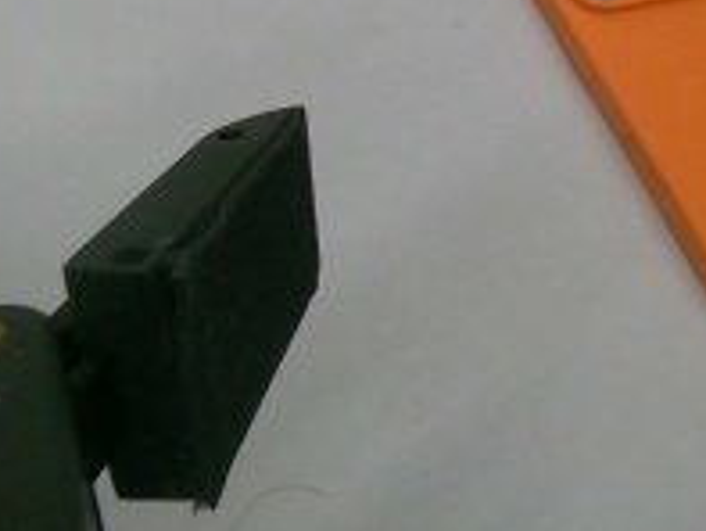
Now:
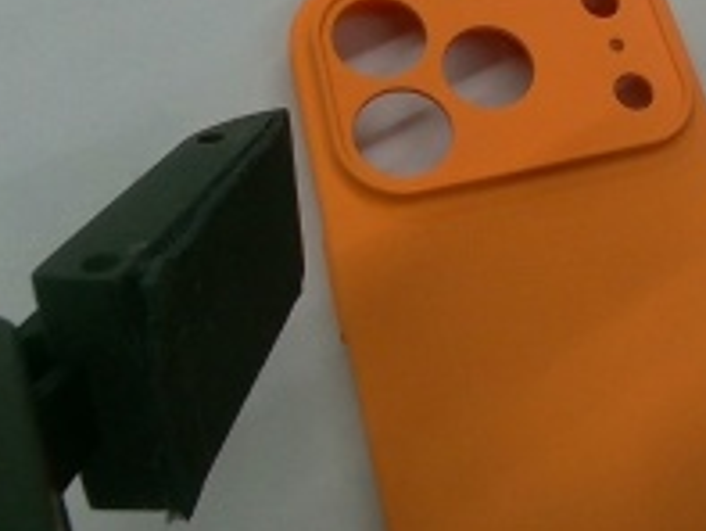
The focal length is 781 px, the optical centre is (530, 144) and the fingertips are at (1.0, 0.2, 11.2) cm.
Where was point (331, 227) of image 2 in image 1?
[575, 29]
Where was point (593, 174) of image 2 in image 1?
[694, 2]
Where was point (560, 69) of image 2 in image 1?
out of view
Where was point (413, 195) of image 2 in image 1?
[610, 9]
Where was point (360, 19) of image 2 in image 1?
out of view
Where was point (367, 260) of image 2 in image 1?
[598, 38]
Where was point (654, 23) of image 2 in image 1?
out of view
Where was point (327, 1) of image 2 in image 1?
out of view
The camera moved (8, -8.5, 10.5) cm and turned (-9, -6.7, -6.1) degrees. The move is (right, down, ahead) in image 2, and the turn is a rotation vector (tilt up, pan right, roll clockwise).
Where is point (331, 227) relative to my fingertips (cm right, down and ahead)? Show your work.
In image 1: (575, 29)
Lens distortion: small
Without the rotation = (575, 29) rotated by (9, 6.7, 6.1) degrees = (690, -92)
Shift in x = 690 - 331 = 359 px
Pixels from centre = 690 - 530 = 160 px
Depth = (focal length × move right - pixels from centre × move ahead) / shift = (781 × 8 - 160 × 10.5) / 359 = (6248 - 1680) / 359 = 4568 / 359 = 12.7 cm
Right of the camera = (x - centre x) × depth / focal length = (331 - 530) × 12.7 / 781 = -3.2 cm
Down from the camera = (y - centre y) × depth / focal length = (227 - 144) × 12.7 / 781 = 1.3 cm
From the fingertips = (right, down, depth) - fingertips = (-3.2, 1.3, 12.7) - (1.0, 0.2, 11.2) = (-4.2, 1.1, 1.5) cm
Between the fingers? maybe
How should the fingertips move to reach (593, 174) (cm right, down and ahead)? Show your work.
In image 1: (694, 2)
Lens distortion: small
Without the rotation = (694, 2) rotated by (9, 6.7, 6.1) degrees = (824, -112)
Shift in y = -112 - 174 = -286 px
Pixels from centre = -112 - 144 = -256 px
Depth = (focal length × move down - pixels from centre × move ahead) / shift = (781 × (-8.5) - (-256) × 10.5) / (-286) = (-6638.5 - (-2688)) / (-286) = -3950.5 / (-286) = 13.8 cm
Right of the camera = (x - centre x) × depth / focal length = (593 - 530) × 13.8 / 781 = 1.1 cm
Down from the camera = (y - centre y) × depth / focal length = (174 - 144) × 13.8 / 781 = 0.5 cm
From the fingertips = (right, down, depth) - fingertips = (1.1, 0.5, 13.8) - (1.0, 0.2, 11.2) = (0.1, 0.3, 2.6) cm
Between the fingers? no
